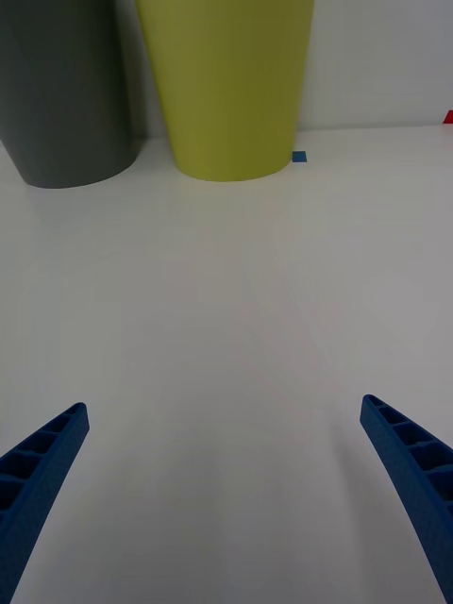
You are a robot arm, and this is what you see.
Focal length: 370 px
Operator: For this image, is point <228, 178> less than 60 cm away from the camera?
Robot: yes
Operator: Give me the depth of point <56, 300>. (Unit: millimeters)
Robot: It's about 296 mm away.
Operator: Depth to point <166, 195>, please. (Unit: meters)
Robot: It's about 0.426 m away.
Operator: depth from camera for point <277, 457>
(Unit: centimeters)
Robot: The depth is 18.9 cm.
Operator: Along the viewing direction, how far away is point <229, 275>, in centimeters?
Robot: Maybe 30.5 cm.
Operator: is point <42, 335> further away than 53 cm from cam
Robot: no
